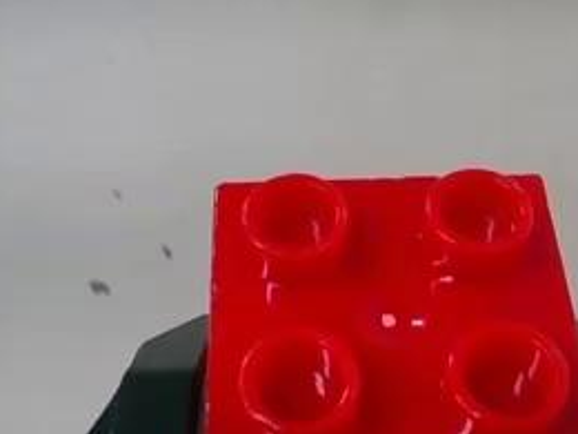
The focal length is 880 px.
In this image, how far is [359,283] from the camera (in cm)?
7.5

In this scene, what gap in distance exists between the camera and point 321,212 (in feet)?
0.250

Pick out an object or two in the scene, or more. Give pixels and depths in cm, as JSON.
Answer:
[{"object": "small red studded plastic cube", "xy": [401, 386], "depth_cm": 6.9}]

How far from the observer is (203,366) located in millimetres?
80

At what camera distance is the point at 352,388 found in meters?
0.066

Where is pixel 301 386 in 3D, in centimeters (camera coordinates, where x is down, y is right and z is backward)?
(1.3, 0.1, -6.9)

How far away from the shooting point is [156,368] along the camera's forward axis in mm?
78

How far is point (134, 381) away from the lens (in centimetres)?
7.6

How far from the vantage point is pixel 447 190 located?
7.6 centimetres

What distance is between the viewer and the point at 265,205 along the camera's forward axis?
75 mm

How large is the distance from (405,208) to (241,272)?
0.016 metres

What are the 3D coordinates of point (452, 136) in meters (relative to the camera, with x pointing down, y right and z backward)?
(-0.011, 0.024, -0.127)
